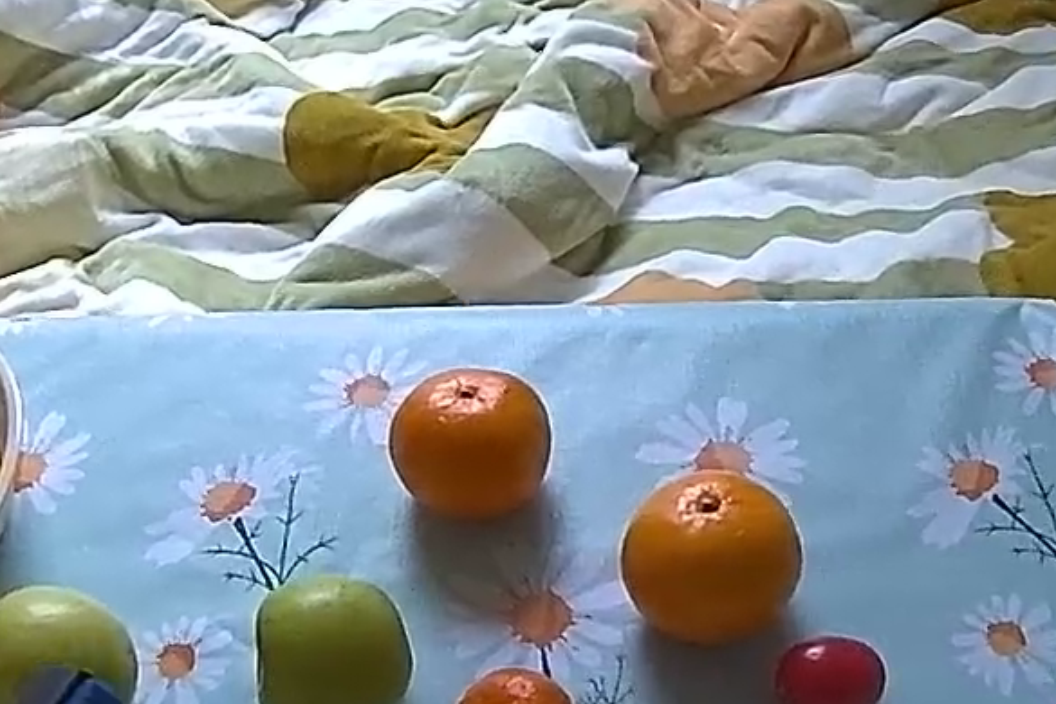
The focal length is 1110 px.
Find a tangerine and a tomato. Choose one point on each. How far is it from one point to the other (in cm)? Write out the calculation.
Tangerine: pixel (710, 551), depth ≈ 33.8 cm
Tomato: pixel (831, 681), depth ≈ 32.9 cm
Offset in the image plane ≈ 5.5 cm
Depth offset = 33.8 - 32.9 = 0.9 cm
Straight-line distance = √(offset in the image plane² + depth offset²) = √(5.5² + 0.9²) = 5.6 cm
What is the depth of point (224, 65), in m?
0.94
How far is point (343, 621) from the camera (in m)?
0.32
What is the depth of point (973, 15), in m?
1.05
